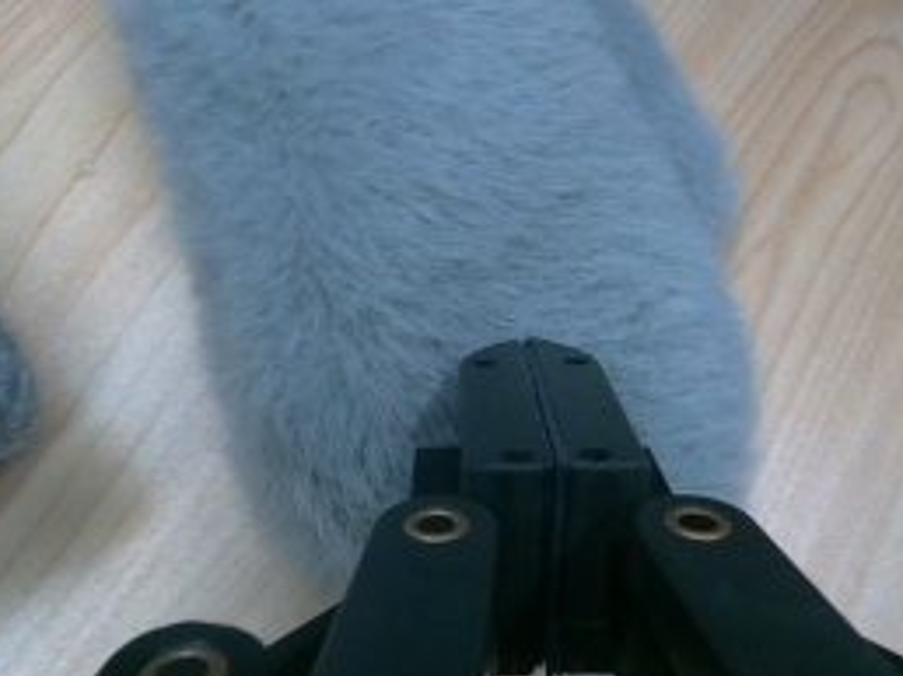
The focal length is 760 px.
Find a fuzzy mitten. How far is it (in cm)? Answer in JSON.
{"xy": [442, 162], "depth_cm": 12.5}
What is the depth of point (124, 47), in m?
0.150
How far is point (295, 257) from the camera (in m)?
0.114
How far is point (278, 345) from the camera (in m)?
0.109
